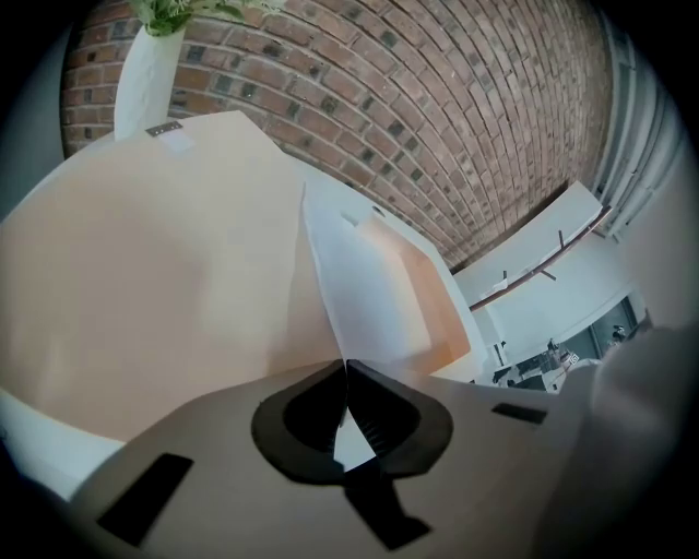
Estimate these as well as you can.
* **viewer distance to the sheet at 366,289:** 250 mm.
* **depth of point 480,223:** 779 mm.
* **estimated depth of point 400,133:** 376 mm.
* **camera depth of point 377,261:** 320 mm.
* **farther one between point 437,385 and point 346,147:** Point 346,147.
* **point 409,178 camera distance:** 511 mm.
